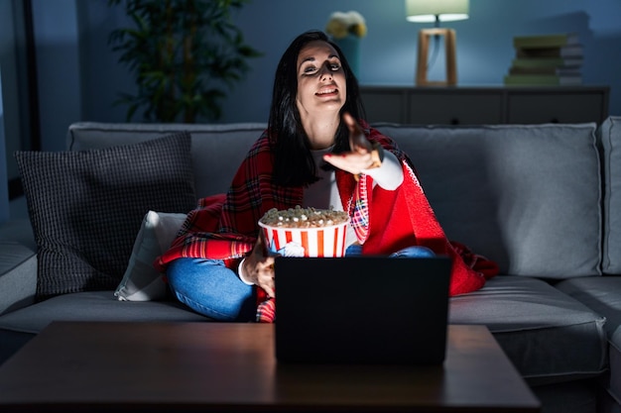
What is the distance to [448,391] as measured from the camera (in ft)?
3.69

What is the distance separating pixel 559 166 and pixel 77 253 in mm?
1370

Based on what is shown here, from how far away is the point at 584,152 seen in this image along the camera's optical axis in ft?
7.36

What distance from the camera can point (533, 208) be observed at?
7.16 ft

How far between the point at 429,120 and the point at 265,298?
95.1 inches

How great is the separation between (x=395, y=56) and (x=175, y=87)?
1.23 metres

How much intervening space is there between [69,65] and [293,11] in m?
1.24

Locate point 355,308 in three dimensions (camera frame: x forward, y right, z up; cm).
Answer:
(120, 7, -16)

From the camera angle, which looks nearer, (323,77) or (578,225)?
(323,77)

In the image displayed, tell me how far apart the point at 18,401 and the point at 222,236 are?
0.77 metres

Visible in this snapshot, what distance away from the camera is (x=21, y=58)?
3730 millimetres

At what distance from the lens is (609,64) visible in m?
4.23

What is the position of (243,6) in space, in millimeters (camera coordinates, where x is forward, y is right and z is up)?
(4270, -371, 1112)

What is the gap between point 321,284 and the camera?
1.19 metres

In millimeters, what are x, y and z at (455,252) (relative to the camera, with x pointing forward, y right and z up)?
(1949, 368, -116)

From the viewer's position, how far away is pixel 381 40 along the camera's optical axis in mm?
4273

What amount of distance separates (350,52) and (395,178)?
2435mm

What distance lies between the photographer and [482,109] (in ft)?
12.6

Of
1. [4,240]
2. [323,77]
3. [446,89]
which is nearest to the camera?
[323,77]

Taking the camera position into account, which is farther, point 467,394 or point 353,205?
point 353,205

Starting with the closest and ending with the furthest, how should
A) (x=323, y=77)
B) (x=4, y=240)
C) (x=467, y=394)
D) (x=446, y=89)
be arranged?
(x=467, y=394), (x=323, y=77), (x=4, y=240), (x=446, y=89)

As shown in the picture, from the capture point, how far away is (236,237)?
70.4 inches

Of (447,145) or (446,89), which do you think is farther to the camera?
(446,89)
